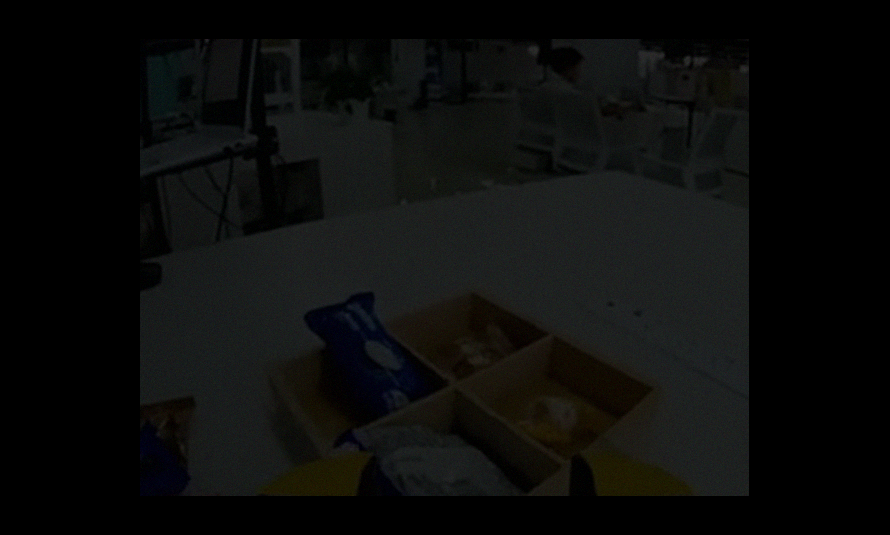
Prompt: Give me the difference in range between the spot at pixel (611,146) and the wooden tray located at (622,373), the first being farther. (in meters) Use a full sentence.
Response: The range offset of the spot at pixel (611,146) beyond the wooden tray located at (622,373) is 2.49 m.

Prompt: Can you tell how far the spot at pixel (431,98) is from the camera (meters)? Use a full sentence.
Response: From the lens, the spot at pixel (431,98) is about 5.03 m away.

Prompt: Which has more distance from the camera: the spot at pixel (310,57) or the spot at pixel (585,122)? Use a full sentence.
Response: When the spot at pixel (585,122) and the spot at pixel (310,57) are compared by camera distance, the farther is the spot at pixel (310,57).

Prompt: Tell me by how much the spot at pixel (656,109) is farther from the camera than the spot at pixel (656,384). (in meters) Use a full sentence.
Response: Depth-wise, the spot at pixel (656,109) exceeds the spot at pixel (656,384) by 2.93 m.

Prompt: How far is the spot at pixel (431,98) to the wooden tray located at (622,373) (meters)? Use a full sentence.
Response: The direct distance between the spot at pixel (431,98) and the wooden tray located at (622,373) works out to 5.15 m.

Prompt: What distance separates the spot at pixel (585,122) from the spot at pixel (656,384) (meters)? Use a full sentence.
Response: The real-world distance between the spot at pixel (585,122) and the spot at pixel (656,384) is approximately 2.69 m.

